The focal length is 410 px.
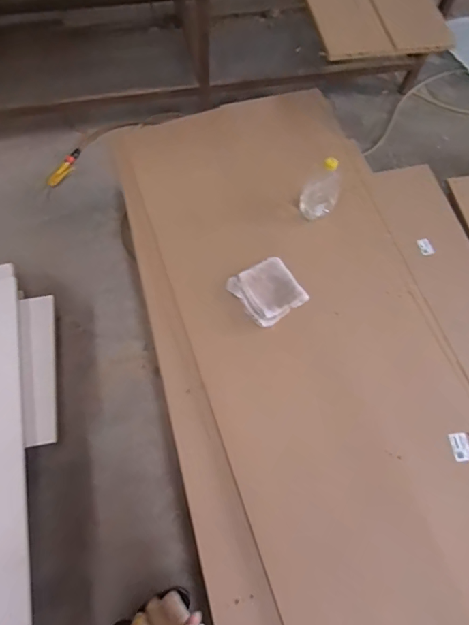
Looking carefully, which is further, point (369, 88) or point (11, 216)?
point (369, 88)

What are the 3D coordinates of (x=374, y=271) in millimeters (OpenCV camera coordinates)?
(356, -103, 1039)

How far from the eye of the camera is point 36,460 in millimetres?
1182

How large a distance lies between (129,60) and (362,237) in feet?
5.84

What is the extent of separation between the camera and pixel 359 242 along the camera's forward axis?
1077mm

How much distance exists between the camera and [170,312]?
1.05m

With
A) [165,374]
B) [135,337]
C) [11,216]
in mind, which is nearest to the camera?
[165,374]

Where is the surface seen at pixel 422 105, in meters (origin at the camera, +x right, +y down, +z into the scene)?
(0.849, -0.935, 1.840)

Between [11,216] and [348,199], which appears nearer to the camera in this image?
[348,199]

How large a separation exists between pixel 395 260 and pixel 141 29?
1.78 metres

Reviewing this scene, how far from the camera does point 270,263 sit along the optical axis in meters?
1.04

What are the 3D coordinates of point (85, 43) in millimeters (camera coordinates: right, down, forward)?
(-741, -1342, 2032)

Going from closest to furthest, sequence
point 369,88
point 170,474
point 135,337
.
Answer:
point 170,474 → point 135,337 → point 369,88

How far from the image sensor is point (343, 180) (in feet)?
3.77

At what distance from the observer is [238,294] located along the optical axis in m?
1.03

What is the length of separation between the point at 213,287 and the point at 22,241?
87.4cm

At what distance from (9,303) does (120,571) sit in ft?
2.65

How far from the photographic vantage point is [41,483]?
1.17 meters

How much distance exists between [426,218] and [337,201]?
0.45 m

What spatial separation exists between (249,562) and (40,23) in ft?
7.68

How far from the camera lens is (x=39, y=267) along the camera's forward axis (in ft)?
4.91

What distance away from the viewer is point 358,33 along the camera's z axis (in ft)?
3.34

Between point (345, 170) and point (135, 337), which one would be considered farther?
point (135, 337)
